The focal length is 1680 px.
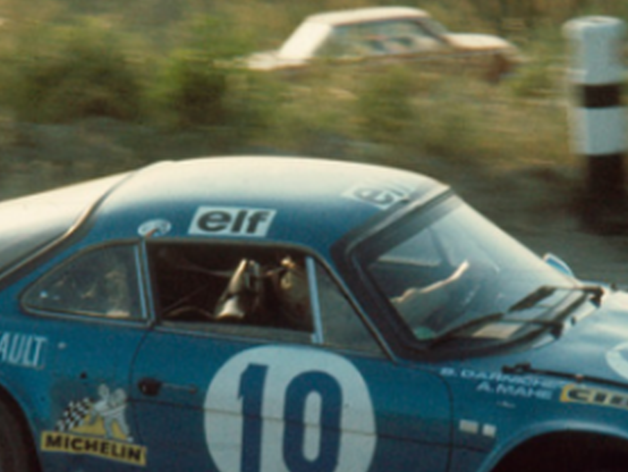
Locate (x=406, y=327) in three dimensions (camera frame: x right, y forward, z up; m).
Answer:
(0.32, 5.70, -0.31)

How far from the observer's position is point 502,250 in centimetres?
641

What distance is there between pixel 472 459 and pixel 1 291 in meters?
1.87

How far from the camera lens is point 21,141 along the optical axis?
11.5 metres

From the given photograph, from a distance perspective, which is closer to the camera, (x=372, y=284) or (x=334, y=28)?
(x=372, y=284)

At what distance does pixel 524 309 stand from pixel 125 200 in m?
1.52

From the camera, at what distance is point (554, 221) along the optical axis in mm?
10499

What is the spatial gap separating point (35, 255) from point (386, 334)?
1.39 meters

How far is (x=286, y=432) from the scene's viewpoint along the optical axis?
5.67m

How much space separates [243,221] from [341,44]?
11.2 metres

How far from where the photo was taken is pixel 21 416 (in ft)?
19.9

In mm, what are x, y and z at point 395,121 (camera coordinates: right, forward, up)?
(559, 11598, 782)

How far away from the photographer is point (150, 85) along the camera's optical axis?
11.9 m

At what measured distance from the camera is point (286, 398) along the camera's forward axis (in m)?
5.66

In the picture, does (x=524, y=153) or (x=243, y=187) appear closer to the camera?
(x=243, y=187)

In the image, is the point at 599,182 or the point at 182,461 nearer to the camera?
the point at 182,461

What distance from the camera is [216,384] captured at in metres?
5.74

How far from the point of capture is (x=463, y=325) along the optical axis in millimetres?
5822

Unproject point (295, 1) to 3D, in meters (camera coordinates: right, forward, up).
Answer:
(-0.24, 22.37, 3.09)

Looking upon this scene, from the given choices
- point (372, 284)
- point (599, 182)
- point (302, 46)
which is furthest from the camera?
point (302, 46)

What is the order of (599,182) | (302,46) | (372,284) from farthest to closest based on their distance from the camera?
(302,46) → (599,182) → (372,284)

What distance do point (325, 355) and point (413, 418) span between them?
38 cm

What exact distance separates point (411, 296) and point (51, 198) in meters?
1.59
